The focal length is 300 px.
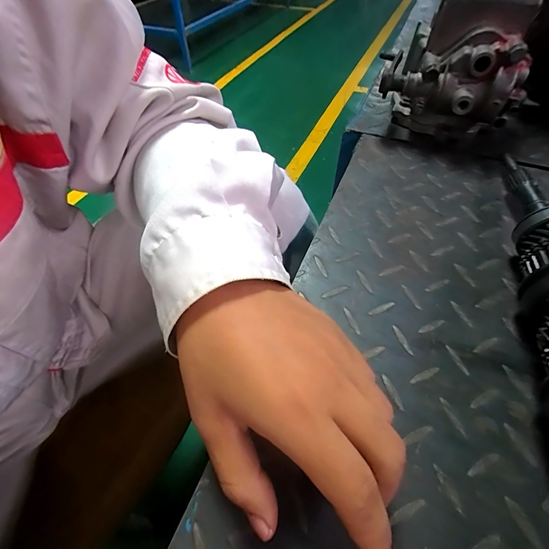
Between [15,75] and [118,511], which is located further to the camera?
[118,511]

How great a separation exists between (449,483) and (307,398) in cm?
12.5

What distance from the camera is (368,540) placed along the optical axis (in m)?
0.119

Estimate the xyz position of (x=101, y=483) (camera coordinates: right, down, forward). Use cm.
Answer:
(-22.3, 26.8, 39.6)

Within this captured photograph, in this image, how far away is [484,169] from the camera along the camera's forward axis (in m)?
0.329

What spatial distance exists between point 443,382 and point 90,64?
1.082ft

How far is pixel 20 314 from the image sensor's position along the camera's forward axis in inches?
8.60

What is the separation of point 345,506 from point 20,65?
0.294 metres

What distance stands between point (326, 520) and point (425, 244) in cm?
22.3

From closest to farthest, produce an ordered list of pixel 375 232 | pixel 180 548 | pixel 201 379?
pixel 201 379 < pixel 180 548 < pixel 375 232

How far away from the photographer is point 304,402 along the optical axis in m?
0.122

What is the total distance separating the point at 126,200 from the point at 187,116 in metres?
0.089

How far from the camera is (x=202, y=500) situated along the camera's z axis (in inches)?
6.85

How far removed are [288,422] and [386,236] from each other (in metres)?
0.209

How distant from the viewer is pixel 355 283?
0.251 meters

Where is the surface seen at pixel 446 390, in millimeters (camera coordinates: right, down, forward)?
(117, 78, 204)

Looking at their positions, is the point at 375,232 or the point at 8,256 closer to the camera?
the point at 8,256

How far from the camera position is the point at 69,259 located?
1.038ft

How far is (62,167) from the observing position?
23.8 cm

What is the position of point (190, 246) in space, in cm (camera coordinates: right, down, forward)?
(-4.4, -1.5, 15.9)

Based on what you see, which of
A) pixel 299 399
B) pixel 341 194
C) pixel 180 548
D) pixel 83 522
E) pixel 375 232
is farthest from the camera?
pixel 83 522

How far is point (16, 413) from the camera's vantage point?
32.9cm

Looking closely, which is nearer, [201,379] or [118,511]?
[201,379]
